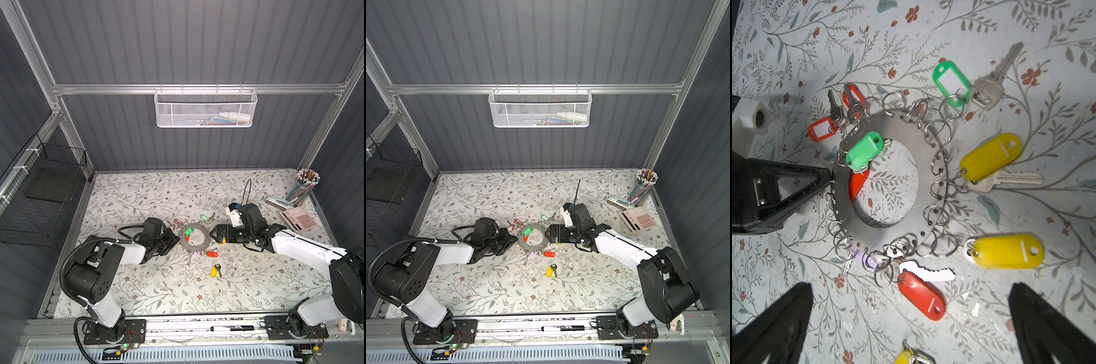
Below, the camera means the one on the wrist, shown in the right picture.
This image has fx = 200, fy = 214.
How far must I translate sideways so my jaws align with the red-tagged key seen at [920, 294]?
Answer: Right: 1 cm.
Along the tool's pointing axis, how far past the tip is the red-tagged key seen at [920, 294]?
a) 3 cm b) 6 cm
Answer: b
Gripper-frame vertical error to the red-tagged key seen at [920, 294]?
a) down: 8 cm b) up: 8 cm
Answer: a
